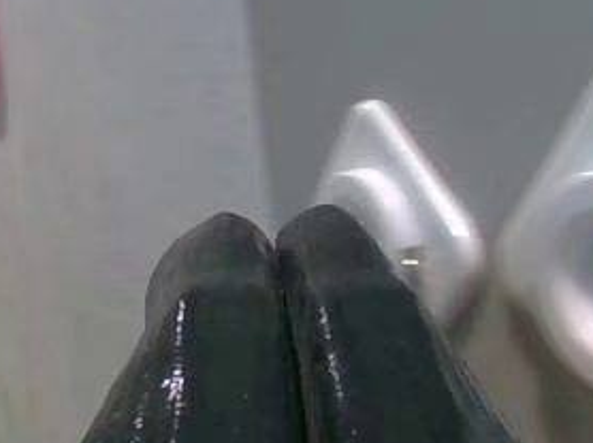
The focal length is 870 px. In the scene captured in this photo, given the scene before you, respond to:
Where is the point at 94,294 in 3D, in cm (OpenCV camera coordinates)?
(-9.0, 3.3, 37.7)

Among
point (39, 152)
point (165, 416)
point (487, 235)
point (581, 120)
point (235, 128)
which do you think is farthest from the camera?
point (39, 152)

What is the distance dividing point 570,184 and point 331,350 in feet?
0.19

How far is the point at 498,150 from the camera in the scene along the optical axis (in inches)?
5.32

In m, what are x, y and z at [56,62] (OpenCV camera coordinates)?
(-0.111, -0.073, 0.389)

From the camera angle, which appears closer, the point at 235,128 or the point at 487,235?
the point at 487,235

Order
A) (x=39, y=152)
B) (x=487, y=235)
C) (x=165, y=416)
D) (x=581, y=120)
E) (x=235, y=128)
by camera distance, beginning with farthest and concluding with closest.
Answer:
(x=39, y=152) > (x=235, y=128) > (x=487, y=235) > (x=581, y=120) > (x=165, y=416)

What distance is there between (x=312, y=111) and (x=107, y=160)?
0.553 feet

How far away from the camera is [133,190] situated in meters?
0.30

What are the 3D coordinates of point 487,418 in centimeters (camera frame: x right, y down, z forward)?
(1.4, 1.5, 6.8)

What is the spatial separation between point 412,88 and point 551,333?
5.1 centimetres

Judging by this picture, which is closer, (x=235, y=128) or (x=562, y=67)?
(x=562, y=67)

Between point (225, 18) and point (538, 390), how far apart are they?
0.412ft

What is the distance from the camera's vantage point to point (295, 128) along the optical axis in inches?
7.52

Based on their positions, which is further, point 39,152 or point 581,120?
point 39,152

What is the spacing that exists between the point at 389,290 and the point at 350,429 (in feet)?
0.06

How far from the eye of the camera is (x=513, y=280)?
13.0 centimetres

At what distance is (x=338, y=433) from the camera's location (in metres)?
0.06

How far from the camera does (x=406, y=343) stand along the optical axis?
0.233ft

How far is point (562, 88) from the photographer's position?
0.403ft

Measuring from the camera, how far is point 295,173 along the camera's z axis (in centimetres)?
19.4

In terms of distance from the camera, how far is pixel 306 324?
0.07m
